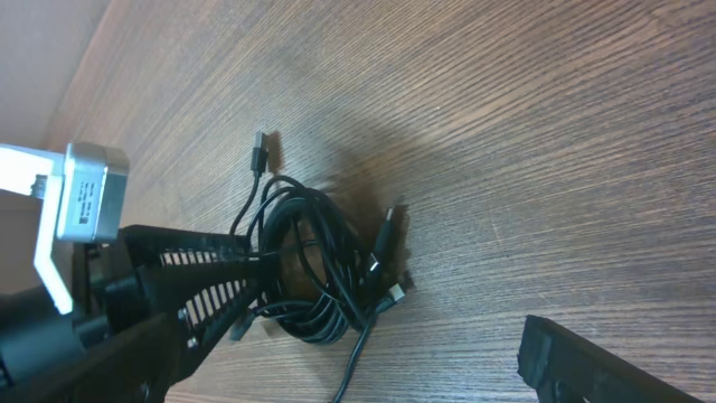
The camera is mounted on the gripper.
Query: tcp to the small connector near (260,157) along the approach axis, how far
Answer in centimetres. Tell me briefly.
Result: 18.3 centimeters forward.
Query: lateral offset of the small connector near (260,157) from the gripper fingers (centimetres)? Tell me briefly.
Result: 7.0 centimeters to the left, more or less.
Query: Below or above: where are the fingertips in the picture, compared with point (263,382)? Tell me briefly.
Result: In the picture, the fingertips are above point (263,382).
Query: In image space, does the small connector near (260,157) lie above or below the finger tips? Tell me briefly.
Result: The small connector near (260,157) appears above the finger tips in the 2D image.
